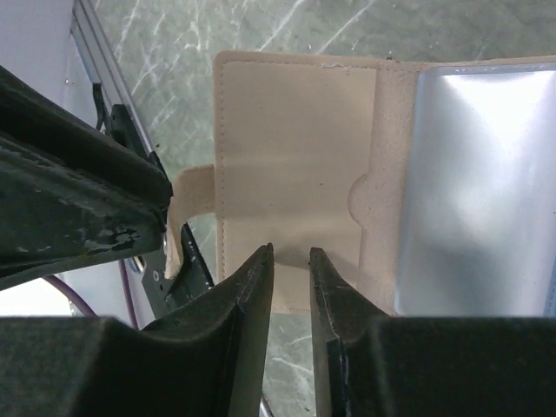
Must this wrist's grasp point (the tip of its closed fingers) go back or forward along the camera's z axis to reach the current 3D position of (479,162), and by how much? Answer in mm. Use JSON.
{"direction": "back", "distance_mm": 37}

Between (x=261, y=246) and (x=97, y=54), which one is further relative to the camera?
(x=97, y=54)

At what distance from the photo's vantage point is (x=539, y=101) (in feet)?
0.321

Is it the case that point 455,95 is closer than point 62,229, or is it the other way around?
point 62,229

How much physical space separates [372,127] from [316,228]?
45 mm

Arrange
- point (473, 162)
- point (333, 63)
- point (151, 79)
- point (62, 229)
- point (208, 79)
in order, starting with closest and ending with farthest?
point (62, 229)
point (473, 162)
point (333, 63)
point (208, 79)
point (151, 79)

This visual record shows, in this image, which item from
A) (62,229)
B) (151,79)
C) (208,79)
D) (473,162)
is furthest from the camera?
(151,79)

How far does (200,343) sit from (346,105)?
0.110 metres

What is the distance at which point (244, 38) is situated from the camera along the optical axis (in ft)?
0.753

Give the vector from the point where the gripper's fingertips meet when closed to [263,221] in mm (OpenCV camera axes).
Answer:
(-10, -13, 0)

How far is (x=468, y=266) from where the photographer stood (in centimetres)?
12.2

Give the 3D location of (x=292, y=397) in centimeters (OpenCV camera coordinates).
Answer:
(0.9, 11.9, 23.6)

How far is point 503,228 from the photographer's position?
0.109m

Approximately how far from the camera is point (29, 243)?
93 millimetres

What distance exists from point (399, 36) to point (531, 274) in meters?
0.102

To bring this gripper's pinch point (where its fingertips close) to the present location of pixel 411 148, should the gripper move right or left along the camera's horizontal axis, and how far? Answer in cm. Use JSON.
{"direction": "right", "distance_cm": 4.6}

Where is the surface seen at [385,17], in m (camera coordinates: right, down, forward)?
(0.045, -0.079, 0.153)

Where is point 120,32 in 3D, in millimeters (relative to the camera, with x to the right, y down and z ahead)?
(-160, -179, 393)

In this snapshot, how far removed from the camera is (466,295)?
124 mm

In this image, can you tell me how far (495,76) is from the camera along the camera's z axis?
10.7 cm

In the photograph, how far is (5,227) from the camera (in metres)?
0.089

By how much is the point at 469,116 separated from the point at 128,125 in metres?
0.347

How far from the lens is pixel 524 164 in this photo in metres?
0.102

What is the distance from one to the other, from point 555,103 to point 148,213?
11.1 centimetres

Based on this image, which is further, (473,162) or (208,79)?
(208,79)

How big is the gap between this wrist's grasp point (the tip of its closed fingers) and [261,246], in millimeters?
12
